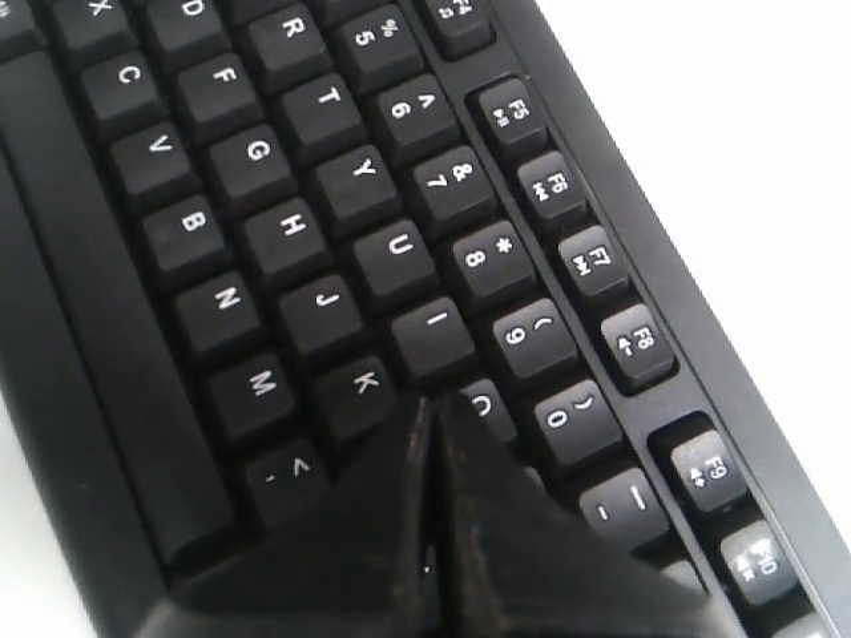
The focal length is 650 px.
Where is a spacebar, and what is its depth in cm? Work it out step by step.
Pixel: (181, 495)
Edge pixels: (69, 320), (143, 291)
Span in the image = √((143 - 69)² + (320 - 291)²) = 79 px
Real span ≈ 1.6 cm
Depth = focal length × real span / span in the image = 650 × 1.6 / 79 = 13.2 cm
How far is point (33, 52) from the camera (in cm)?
14.9
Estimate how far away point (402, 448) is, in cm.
9.2
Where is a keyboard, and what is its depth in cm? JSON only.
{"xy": [290, 213], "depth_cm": 14.0}
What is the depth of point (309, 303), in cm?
13.6
